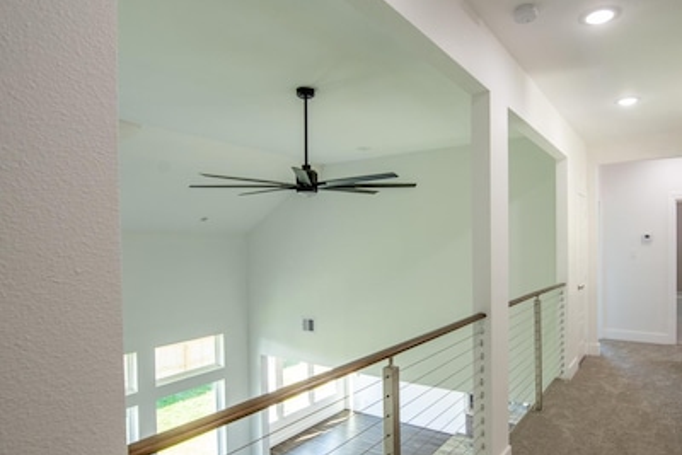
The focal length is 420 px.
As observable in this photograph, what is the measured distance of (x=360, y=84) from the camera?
3.06 meters

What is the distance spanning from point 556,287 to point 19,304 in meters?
3.75

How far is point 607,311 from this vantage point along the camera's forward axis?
17.8ft

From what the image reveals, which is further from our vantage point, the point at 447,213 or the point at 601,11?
the point at 447,213

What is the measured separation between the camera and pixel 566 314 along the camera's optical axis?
12.3ft

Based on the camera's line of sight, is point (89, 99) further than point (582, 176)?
No

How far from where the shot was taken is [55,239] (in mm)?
698

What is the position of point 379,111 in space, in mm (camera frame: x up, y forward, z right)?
(1003, 3696, 374)

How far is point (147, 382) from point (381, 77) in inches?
207

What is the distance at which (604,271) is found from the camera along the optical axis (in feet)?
18.1

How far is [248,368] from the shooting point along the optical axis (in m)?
7.32

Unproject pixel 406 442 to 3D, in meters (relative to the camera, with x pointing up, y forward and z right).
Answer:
(-3.32, 6.12, 1.05)

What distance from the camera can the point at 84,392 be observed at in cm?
70

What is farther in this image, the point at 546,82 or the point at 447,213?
the point at 447,213

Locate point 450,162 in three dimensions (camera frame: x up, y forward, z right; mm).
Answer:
(782, 5024, 1394)

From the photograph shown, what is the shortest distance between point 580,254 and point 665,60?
2.36m

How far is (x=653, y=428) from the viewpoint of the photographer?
2.59m

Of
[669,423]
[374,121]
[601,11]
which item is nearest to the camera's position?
[601,11]

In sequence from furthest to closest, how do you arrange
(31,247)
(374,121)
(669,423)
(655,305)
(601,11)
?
(655,305) > (374,121) > (669,423) > (601,11) > (31,247)

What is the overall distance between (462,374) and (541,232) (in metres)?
2.08

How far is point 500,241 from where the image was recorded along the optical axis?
2.22m

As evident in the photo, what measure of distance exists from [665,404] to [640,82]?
254cm

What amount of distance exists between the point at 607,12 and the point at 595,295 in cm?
361
